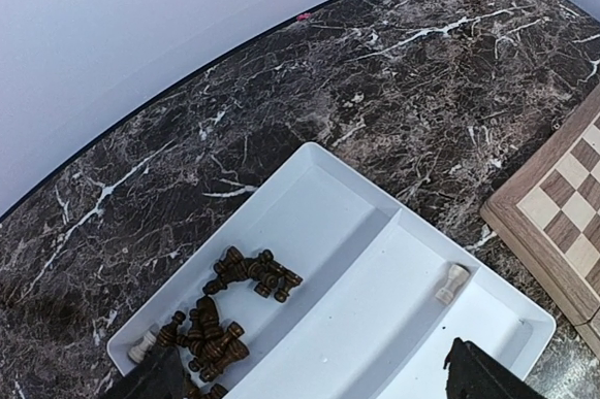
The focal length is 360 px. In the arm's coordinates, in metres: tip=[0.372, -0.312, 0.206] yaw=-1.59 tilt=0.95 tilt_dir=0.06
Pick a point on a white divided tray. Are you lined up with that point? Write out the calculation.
White divided tray: at (349, 354)
Going straight down, the gripper lands at: (341, 367)
Offset right in the picture ~ 0.007 m
Offset up in the picture ~ 0.010 m
Picture right, in the arm's axes = (cos(yaw), sin(yaw)) = (cos(-1.59), sin(-1.59)) = (-0.019, -1.000)
Picture up, in the arm's axes = (-sin(yaw), cos(yaw)) = (1.000, -0.019)
Move = offset right * picture right + offset up * picture up = 0.007 * (-0.019, -1.000) + 0.010 * (1.000, -0.019) = (0.010, -0.007) m
Target = tip + move = (0.372, -0.312) + (0.010, -0.007) = (0.382, -0.319) m
Length of the move = sqrt(0.010**2 + (-0.007)**2) = 0.012 m
Lined up (within 0.02 m)? 0.012 < 0.02, so yes
